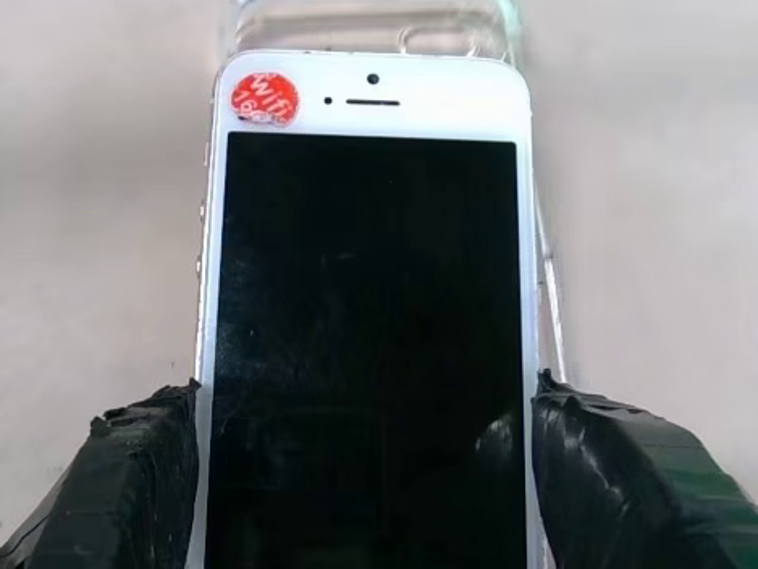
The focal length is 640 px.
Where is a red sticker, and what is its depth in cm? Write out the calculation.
Position in the image: (264, 97)
Endpoints: (230, 99), (299, 99)
Apparent size = 299 - 230 = 69 px
Real size: about 1.2 cm
Distance = focal length * real size / apparent size = 640 * 1.2 / 69 = 11.1 cm
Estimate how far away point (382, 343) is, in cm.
10.2
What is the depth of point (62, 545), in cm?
6.0
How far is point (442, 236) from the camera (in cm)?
10.7
